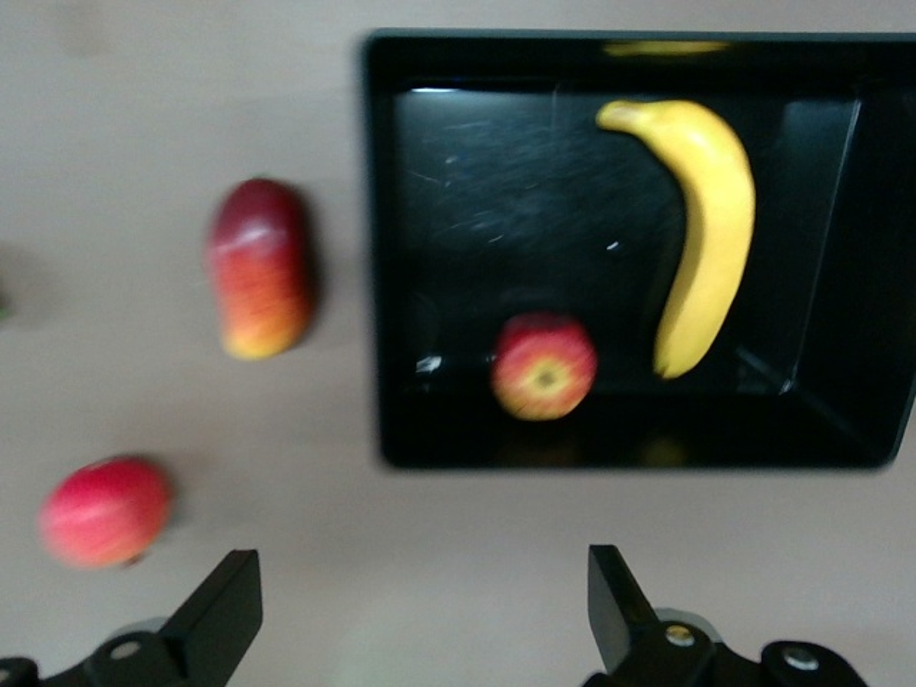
To guard the banana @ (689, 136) against a sideways collision with the apple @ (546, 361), on which side of the banana should a bumper go, left or right? -> Left
Cutting the photo along a vertical line between the banana and the apple, which half, right or left, would the apple end up in? -> Left
In OpenGL-style texture coordinates with v = 0 at the bottom of the image, which has the smaller v, the apple or the banana? -> The apple
